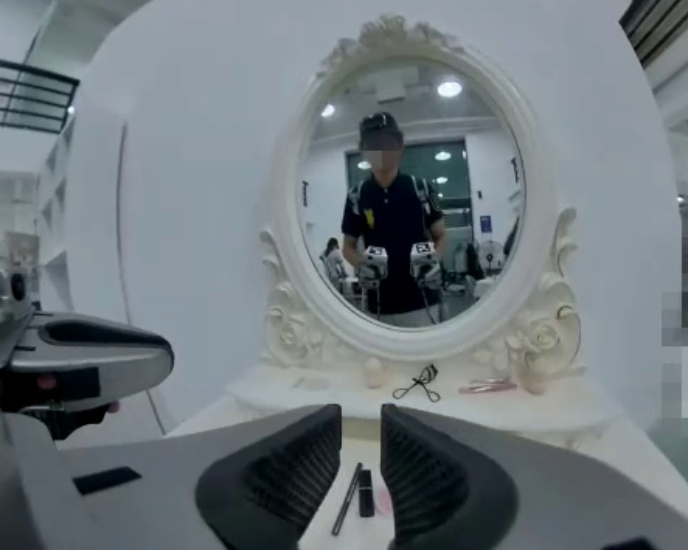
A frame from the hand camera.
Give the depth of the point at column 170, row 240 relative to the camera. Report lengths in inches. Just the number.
27.8
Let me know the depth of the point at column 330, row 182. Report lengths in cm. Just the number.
50.4
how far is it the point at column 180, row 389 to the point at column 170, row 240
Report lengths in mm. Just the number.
587
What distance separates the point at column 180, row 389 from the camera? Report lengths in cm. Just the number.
79.4
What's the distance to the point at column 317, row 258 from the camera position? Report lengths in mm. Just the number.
515
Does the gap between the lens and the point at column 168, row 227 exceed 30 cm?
yes
